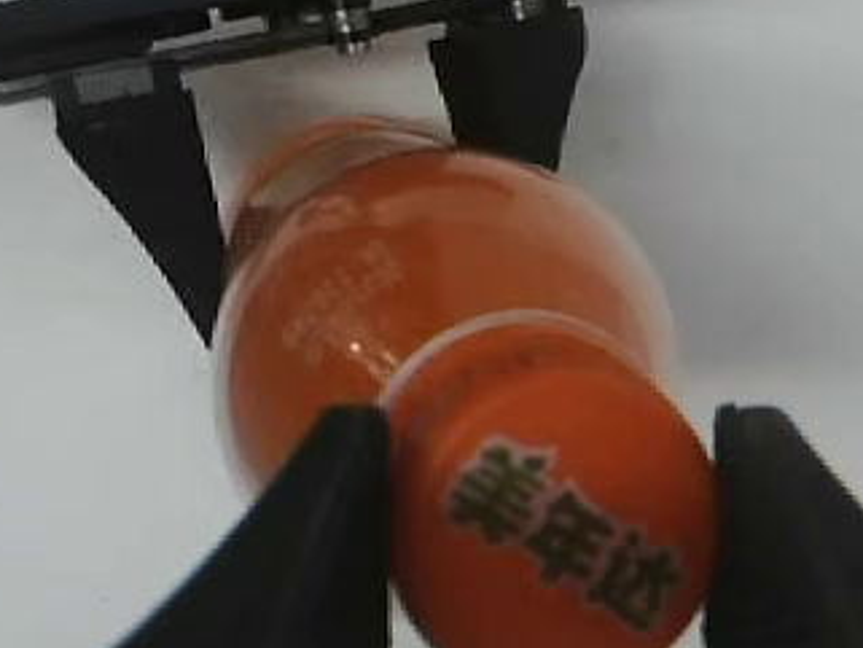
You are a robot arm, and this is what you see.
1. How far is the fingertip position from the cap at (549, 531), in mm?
15 mm
